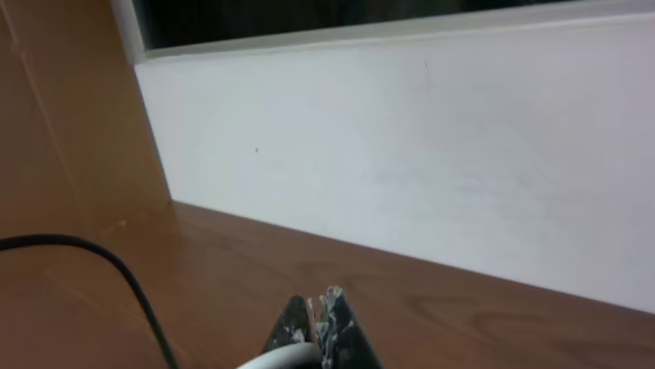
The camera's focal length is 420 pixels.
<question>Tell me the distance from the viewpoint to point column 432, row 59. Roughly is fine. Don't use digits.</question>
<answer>five hundred fifty-three millimetres</answer>
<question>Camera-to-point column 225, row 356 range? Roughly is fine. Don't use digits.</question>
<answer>five hundred sixty-seven millimetres</answer>
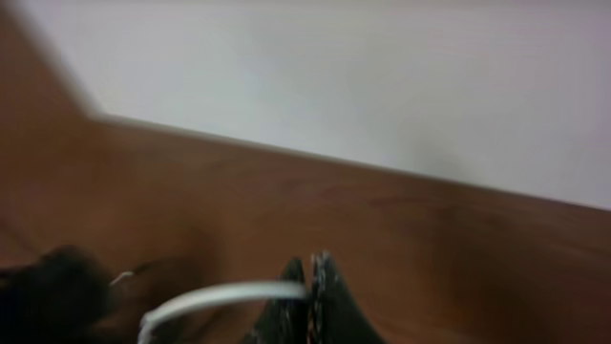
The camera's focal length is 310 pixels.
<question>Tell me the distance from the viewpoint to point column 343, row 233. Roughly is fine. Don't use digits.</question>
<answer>five hundred ninety-four millimetres</answer>
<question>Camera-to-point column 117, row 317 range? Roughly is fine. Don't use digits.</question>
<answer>five hundred forty-five millimetres</answer>
